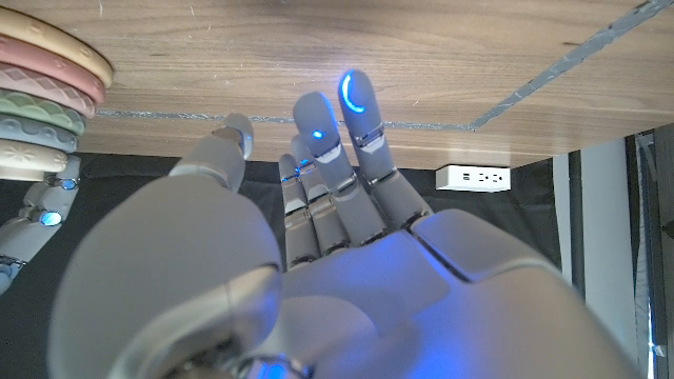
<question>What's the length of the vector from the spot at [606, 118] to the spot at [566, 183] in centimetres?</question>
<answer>28.1 centimeters</answer>
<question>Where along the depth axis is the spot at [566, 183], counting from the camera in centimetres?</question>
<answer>49.8 centimeters</answer>
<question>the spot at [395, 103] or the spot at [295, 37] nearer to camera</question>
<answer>The spot at [295, 37]</answer>
